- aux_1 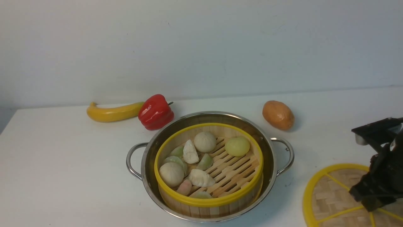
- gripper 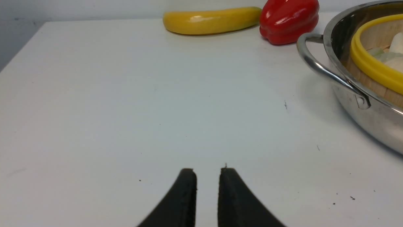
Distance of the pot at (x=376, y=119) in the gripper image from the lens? roughly 267 mm
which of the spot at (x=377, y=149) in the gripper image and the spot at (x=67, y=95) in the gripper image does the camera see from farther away the spot at (x=67, y=95) in the gripper image
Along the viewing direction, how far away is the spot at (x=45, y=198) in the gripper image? roughly 256 mm
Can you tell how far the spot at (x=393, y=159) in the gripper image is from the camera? roughly 279 mm
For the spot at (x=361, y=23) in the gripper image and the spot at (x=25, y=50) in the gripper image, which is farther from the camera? the spot at (x=25, y=50) in the gripper image
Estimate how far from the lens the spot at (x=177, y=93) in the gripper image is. roughly 367 mm
